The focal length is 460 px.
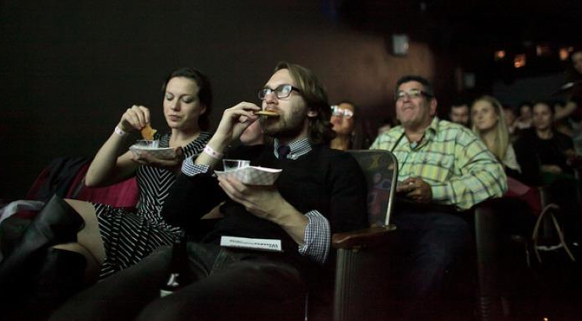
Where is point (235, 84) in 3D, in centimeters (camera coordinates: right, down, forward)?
(-25, -35, 209)

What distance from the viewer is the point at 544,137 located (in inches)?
159

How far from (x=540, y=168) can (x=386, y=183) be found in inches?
106

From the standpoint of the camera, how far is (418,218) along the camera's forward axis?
6.90 feet

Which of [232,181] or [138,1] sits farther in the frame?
[138,1]

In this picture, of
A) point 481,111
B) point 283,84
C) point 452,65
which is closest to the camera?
point 283,84

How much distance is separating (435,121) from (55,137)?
1.77 metres

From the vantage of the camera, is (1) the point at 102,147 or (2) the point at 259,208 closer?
(2) the point at 259,208

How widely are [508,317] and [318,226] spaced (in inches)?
56.9

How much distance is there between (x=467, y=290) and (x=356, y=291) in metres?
0.92

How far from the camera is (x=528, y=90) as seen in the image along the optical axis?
5863 millimetres

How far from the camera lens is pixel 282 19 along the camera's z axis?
237 centimetres

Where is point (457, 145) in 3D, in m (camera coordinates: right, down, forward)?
(0.82, -0.07, 2.26)

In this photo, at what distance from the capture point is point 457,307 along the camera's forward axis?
2.04 metres

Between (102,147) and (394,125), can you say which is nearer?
(102,147)

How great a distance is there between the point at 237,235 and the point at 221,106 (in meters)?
0.76

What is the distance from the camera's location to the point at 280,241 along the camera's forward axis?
4.63ft

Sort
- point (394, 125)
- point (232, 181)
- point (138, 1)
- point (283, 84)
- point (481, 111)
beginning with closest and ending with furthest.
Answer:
point (232, 181) < point (283, 84) < point (138, 1) < point (481, 111) < point (394, 125)

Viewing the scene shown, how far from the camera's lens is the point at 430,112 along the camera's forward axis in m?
2.43

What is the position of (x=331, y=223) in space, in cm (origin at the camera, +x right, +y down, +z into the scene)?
(13, 20, 145)

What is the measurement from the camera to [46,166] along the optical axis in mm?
1855

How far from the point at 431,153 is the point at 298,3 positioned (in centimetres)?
106

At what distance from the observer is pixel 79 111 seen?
1.83 meters
